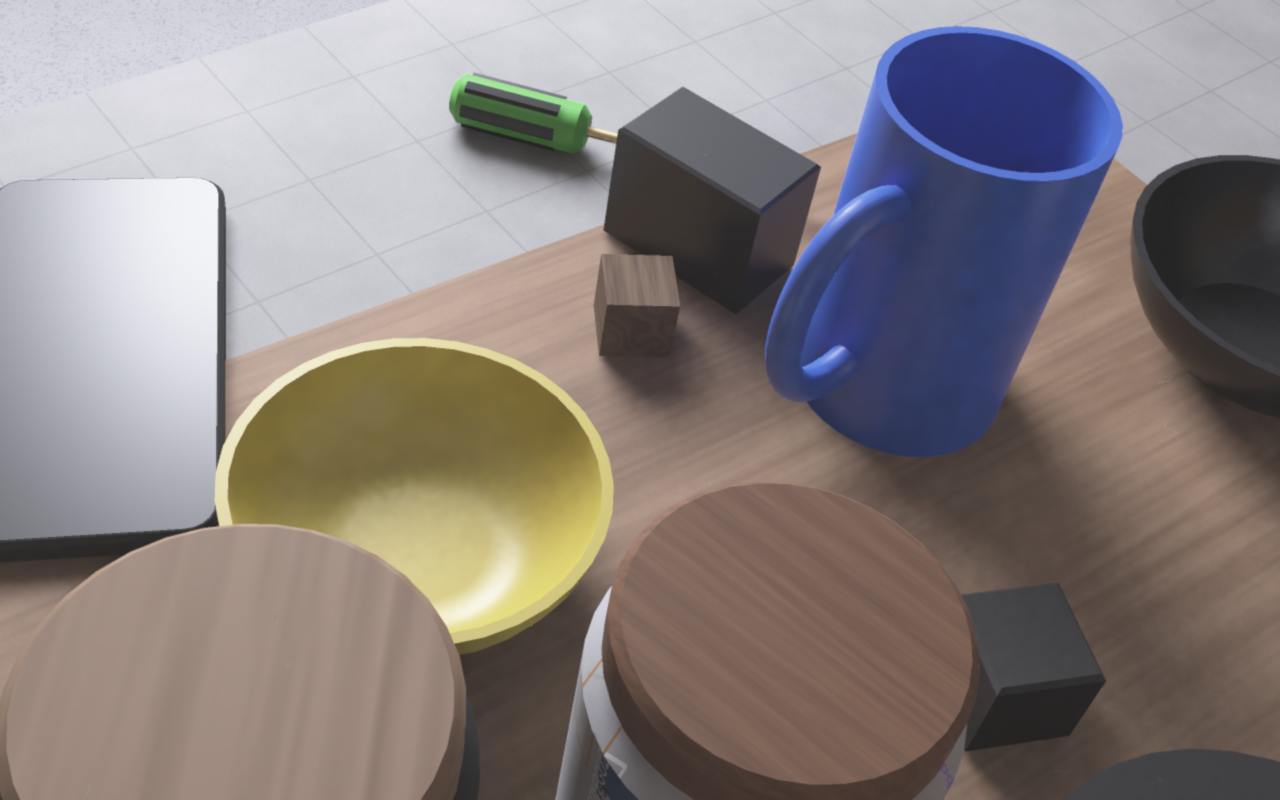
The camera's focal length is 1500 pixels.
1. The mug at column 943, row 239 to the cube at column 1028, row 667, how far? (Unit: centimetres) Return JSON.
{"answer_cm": 11.0}
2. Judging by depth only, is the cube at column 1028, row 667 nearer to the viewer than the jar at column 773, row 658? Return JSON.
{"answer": false}
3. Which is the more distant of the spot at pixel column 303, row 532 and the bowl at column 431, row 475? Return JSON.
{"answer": "bowl at column 431, row 475"}
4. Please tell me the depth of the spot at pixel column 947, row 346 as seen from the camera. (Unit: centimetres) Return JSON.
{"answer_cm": 41.2}
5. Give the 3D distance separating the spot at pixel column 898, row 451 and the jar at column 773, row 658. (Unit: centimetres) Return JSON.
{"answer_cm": 19.5}
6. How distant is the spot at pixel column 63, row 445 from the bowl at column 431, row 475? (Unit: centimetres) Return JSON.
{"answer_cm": 9.7}
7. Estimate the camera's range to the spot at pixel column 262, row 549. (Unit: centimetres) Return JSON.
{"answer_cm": 25.1}
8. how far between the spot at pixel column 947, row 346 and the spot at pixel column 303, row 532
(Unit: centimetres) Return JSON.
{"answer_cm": 21.5}
